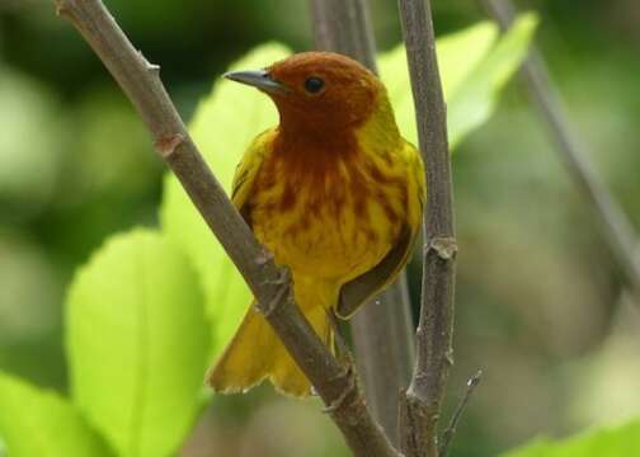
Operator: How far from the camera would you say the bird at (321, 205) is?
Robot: 0.688 m.
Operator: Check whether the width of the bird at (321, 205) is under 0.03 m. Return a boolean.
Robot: False
